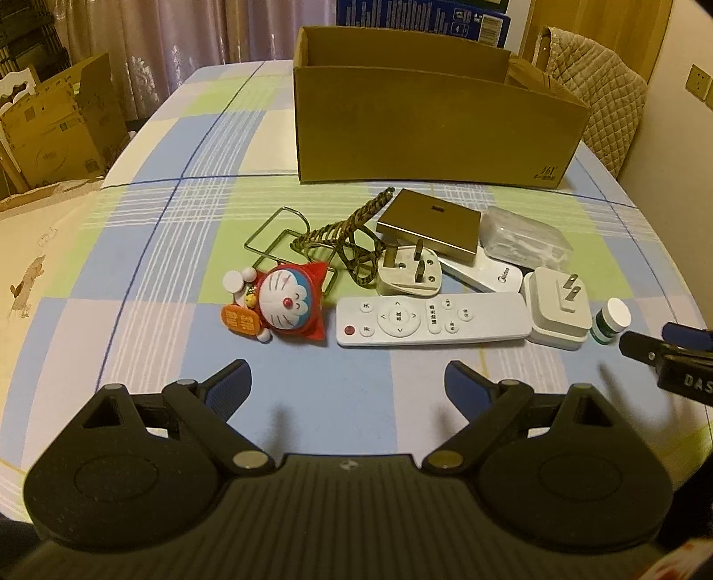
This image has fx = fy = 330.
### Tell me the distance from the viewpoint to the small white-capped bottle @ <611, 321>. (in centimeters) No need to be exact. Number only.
22

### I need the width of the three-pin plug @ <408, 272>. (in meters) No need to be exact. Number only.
0.05

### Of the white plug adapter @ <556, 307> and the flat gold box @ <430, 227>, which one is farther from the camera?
flat gold box

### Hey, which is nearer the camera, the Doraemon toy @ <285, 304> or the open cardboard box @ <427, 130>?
Doraemon toy

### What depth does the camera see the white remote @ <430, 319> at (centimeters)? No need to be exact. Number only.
23

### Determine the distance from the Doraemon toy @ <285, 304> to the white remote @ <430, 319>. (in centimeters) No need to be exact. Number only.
10

